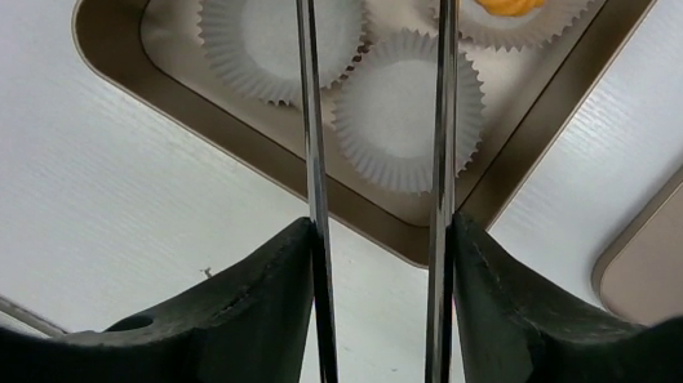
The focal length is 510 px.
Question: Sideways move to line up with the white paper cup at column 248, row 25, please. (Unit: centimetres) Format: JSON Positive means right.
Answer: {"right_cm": -6.7}

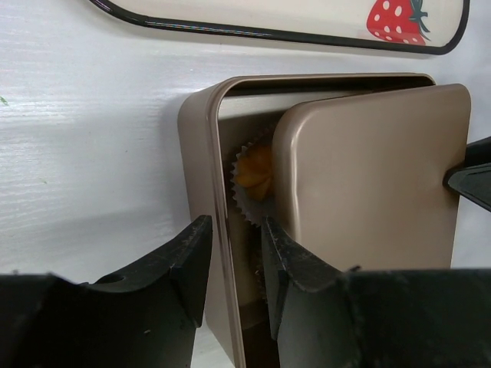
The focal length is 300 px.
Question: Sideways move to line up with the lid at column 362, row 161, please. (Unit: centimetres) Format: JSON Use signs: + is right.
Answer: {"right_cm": 7.0}

